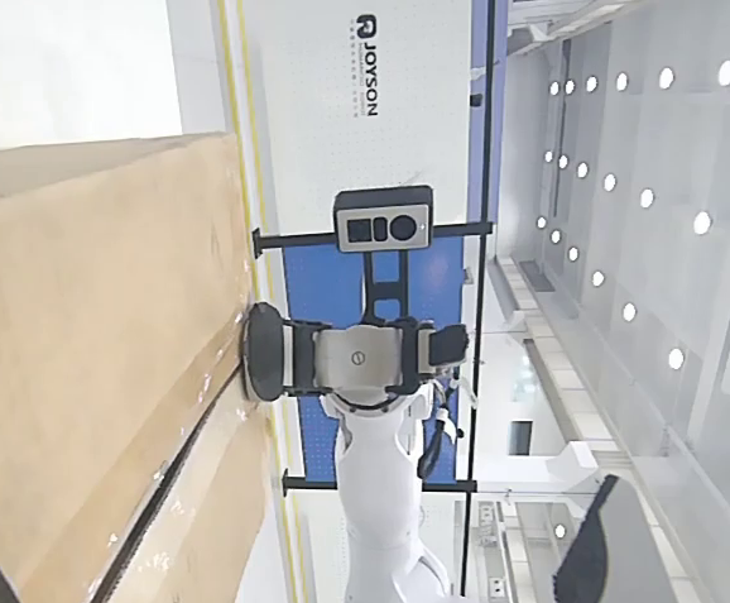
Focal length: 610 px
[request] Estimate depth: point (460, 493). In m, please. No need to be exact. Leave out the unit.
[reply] 3.5
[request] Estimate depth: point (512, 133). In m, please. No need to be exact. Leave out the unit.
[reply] 7.0
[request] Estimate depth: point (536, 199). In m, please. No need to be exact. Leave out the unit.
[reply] 7.1
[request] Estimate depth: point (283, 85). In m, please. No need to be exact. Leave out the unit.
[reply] 3.0
